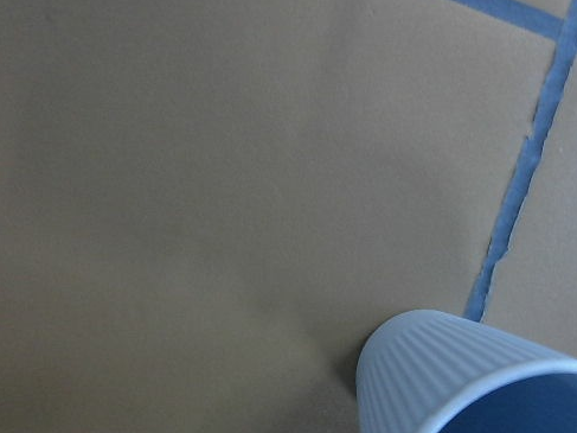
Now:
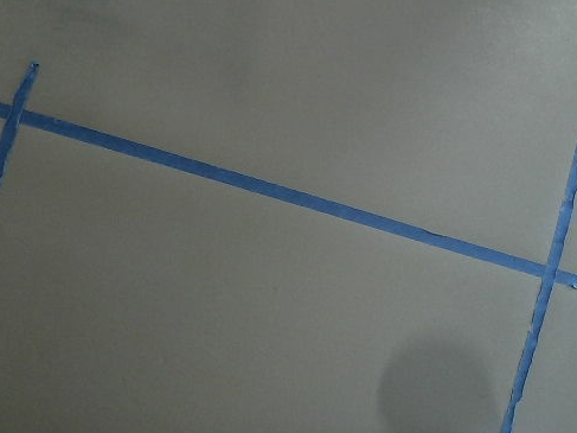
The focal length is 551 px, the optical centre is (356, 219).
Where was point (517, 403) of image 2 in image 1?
[497, 263]
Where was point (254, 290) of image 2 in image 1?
[9, 16]
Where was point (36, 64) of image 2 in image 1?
out of view
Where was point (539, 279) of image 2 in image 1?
[551, 43]
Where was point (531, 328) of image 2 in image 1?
[531, 130]
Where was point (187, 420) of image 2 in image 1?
out of view
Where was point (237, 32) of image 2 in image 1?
out of view
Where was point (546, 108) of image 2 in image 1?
out of view
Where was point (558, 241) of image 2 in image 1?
out of view
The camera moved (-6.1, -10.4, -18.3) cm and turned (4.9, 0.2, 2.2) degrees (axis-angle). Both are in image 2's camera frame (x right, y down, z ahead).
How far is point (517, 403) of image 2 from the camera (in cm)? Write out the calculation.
Match in image 1: (497, 263)
Lens distortion: small
Corrected for the turn = (497, 263) rotated by (-4.9, -0.2, -2.2) degrees = (499, 305)
Shift in y = 305 − 403 = -98 px
Pixels from centre = 305 − 219 = 86 px
Depth = (focal length × move down − pixels from centre × move ahead) ÷ shift = (551 × (-10.4) − 86 × (-18.3)) ÷ (-98) = (-5730.4 − (-1573.8)) ÷ (-98) = -4156.6 ÷ (-98) = 42.4 cm
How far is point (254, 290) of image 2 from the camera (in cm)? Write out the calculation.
Match in image 1: (9, 16)
Lens distortion: small
Corrected for the turn = (9, 16) rotated by (-4.9, -0.2, -2.2) degrees = (9, 81)
Shift in x = 9 − 254 = -245 px
Pixels from centre = 9 − 356 = -347 px
Depth = (focal length × move right − pixels from centre × move ahead) ÷ shift = (551 × (-6.1) − (-347) × (-18.3)) ÷ (-245) = (-3361.1 − 6350.1) ÷ (-245) = -9711.2 ÷ (-245) = 39.6 cm
